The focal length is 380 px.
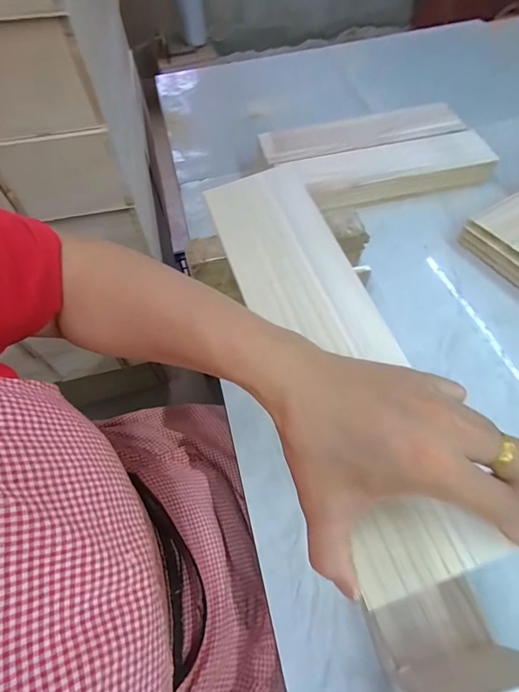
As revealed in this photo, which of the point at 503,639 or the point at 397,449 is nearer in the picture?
the point at 397,449

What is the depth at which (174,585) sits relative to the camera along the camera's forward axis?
33.1 cm

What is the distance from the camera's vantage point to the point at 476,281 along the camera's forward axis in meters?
0.522

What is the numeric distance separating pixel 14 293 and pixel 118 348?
7.4cm

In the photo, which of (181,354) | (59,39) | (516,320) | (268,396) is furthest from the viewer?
(516,320)

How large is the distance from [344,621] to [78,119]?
1.708 feet

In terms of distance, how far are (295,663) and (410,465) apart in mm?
253

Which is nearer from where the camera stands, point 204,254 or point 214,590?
point 214,590

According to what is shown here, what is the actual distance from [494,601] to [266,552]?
0.204m

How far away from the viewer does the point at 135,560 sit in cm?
20.7

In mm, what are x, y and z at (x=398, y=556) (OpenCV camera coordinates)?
(76, 115, 207)

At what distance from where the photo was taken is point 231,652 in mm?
348

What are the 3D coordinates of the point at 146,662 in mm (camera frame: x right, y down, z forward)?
(-56, 156, 188)

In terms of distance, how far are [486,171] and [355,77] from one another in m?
0.446

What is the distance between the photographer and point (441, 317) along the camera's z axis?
0.490 metres

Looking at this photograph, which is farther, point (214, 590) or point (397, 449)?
point (214, 590)

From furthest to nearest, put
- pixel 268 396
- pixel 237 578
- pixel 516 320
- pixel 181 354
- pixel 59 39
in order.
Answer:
pixel 516 320 > pixel 237 578 > pixel 59 39 > pixel 181 354 > pixel 268 396

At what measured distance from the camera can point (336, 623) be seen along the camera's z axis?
328 mm

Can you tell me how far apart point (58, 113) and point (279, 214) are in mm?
229

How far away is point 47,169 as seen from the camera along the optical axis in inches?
15.65

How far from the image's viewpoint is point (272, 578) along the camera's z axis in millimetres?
355

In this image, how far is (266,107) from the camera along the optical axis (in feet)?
2.519

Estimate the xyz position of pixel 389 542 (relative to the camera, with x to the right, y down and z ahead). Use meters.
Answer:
(0.072, 0.109, 0.211)
